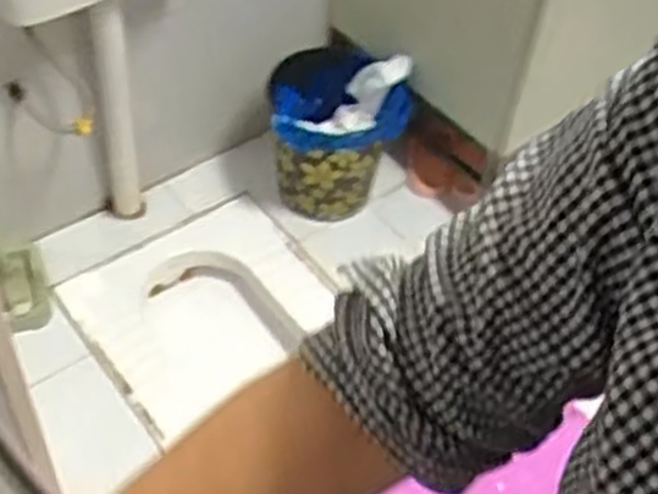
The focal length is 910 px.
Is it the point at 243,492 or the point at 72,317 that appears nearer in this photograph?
the point at 243,492

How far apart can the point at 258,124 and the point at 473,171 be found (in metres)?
0.451

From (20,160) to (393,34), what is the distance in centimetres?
73.8

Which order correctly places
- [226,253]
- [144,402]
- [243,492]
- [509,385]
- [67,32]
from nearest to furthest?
[509,385]
[243,492]
[67,32]
[144,402]
[226,253]

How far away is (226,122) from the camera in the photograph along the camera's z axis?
1.804 metres

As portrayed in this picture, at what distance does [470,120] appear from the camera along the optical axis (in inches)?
68.75

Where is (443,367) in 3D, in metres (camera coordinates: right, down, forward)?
(0.042, 0.045, 0.339)

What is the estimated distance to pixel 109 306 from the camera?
5.428 feet

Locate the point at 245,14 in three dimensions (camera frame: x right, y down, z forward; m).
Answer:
(-0.146, -0.410, 1.601)

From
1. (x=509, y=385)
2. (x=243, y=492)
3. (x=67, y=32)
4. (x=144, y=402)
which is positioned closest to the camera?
(x=509, y=385)

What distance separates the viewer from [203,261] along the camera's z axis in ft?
5.791

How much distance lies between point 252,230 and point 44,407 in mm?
509

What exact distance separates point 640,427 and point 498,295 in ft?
0.268

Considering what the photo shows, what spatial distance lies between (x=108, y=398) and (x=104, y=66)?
55.6 centimetres

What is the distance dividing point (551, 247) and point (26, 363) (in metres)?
1.358

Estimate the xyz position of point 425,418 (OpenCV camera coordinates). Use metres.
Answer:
(0.037, 0.066, 0.352)

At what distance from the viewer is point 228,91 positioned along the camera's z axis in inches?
68.37

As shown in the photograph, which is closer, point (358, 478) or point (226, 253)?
point (358, 478)

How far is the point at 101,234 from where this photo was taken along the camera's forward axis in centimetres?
173.1

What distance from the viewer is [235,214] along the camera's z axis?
179.0 centimetres

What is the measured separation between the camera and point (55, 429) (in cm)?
148.9

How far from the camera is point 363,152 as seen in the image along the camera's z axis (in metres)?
1.640

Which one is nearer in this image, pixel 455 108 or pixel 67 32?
pixel 67 32
